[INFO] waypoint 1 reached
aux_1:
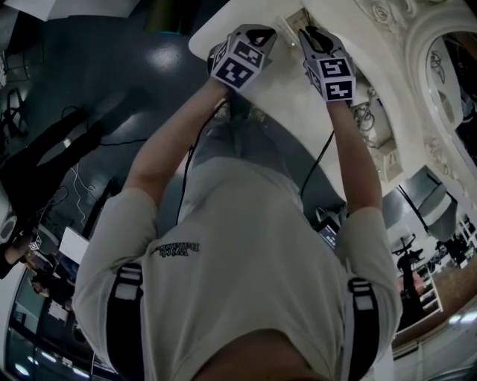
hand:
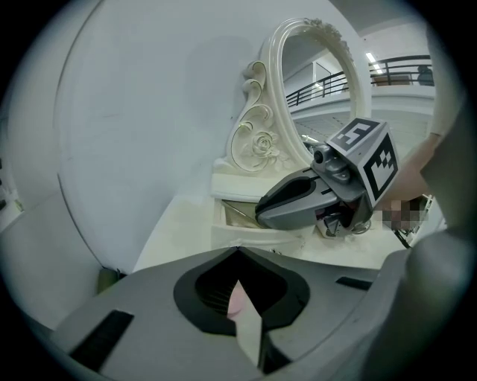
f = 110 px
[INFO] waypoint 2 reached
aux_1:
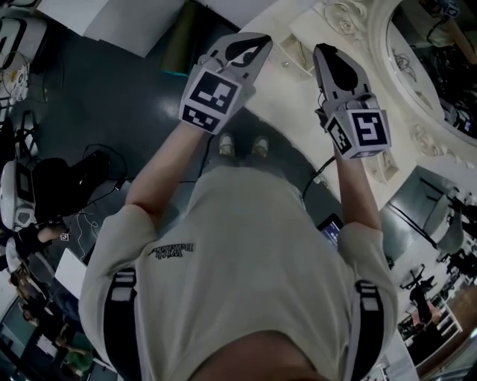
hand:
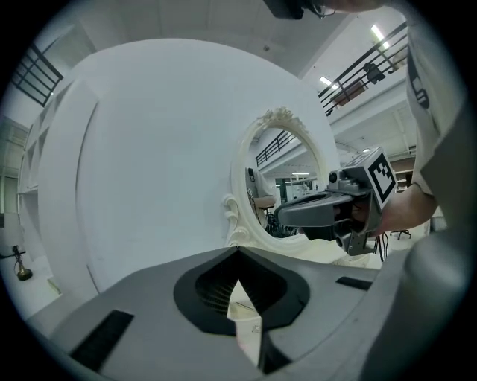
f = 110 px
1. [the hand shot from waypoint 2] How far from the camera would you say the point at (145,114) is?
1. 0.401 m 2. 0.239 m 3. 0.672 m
1
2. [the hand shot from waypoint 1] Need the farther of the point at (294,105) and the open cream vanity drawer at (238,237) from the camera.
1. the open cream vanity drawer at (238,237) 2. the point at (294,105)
2
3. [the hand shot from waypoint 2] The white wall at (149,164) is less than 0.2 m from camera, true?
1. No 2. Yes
1
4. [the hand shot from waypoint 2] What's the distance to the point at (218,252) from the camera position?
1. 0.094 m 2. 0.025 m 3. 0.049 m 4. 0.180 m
1
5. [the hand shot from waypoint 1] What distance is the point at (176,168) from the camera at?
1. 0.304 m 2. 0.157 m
1
